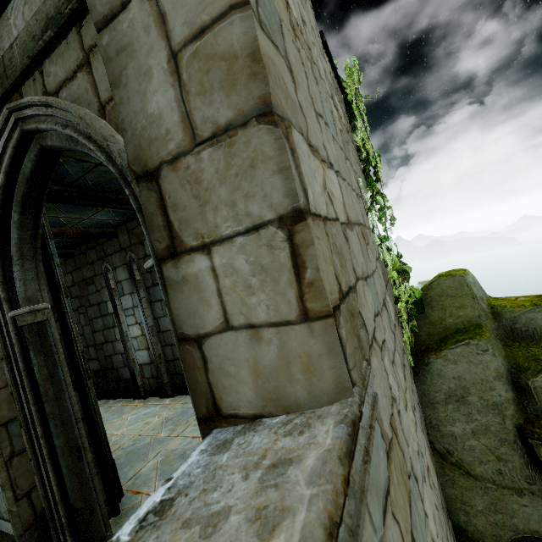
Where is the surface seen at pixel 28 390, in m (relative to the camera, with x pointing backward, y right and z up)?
(-2.49, -2.23, -1.10)

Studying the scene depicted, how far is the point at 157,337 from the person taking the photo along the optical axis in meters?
6.44

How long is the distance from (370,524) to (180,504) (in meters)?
0.53

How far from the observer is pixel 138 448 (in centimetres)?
451

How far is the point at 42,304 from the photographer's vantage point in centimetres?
259

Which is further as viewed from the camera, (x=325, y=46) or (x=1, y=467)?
(x=325, y=46)

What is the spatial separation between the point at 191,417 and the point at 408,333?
4.13 metres

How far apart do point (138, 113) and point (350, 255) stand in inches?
48.0

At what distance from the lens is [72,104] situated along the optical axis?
5.66 feet

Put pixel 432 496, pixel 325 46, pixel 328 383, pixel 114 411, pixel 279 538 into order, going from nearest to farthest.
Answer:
1. pixel 279 538
2. pixel 328 383
3. pixel 432 496
4. pixel 325 46
5. pixel 114 411

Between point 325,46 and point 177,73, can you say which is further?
point 325,46

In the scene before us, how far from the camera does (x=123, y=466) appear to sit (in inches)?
162

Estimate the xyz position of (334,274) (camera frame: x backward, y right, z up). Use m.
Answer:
(-1.07, 0.25, -0.02)

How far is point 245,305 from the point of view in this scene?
1.02 metres

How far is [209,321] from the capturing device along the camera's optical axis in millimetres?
1103

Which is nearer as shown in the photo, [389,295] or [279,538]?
[279,538]

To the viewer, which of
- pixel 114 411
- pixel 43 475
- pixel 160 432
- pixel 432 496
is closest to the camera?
pixel 432 496

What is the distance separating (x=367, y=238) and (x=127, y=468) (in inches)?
184

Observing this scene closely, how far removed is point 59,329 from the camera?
3.27 metres

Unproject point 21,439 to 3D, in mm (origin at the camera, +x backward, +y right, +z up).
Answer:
(-2738, -2520, -1707)

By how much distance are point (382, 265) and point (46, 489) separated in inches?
164

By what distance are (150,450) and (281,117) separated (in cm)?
518

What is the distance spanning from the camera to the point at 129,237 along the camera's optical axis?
6457 mm
